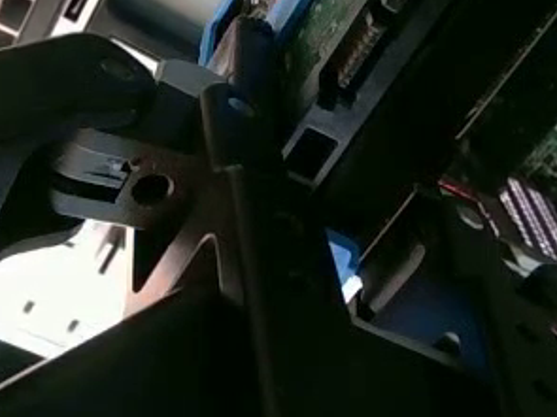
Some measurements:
need distance the spot at pixel (67, 323) to the spot at pixel (376, 414)
(in m)

The spot at pixel (67, 323) and the spot at pixel (376, 414) sit about 0.594m from each other.

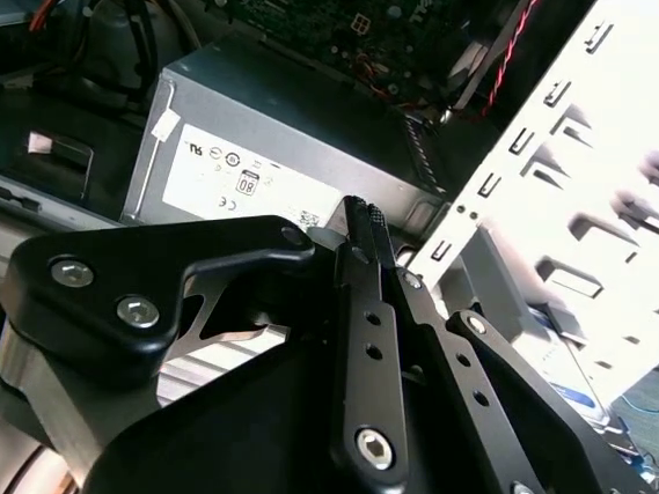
need distance the pale fixture at (602, 154) to the spot at pixel (285, 270)
(in m)

The pale fixture at (602, 154) and the spot at pixel (285, 270) sit about 0.347m from each other.

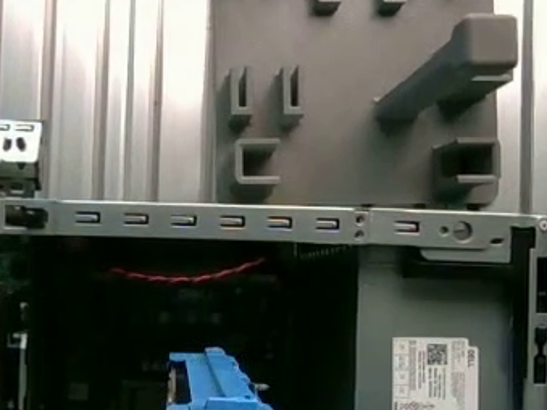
need distance the grey power-supply box at (434, 409) to the spot at pixel (16, 71)
(in m)

The grey power-supply box at (434, 409) and the spot at pixel (16, 71) sit about 0.361m from each other.

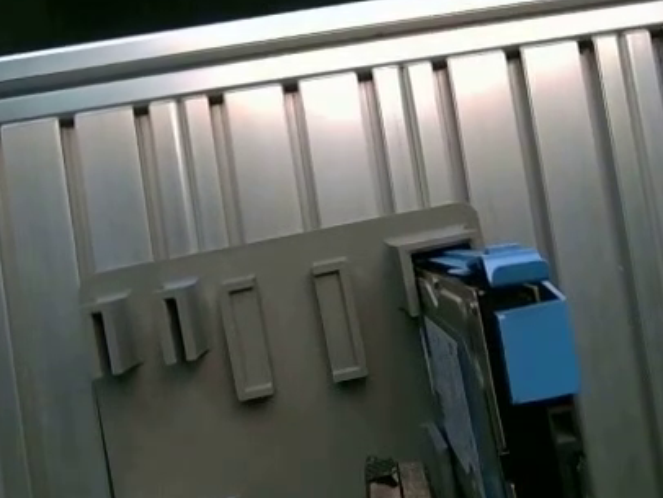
need distance the disk at (492, 363) to the holder plate at (257, 444)
(in m)

The disk at (492, 363) and the holder plate at (257, 444) sit about 0.184m from each other.

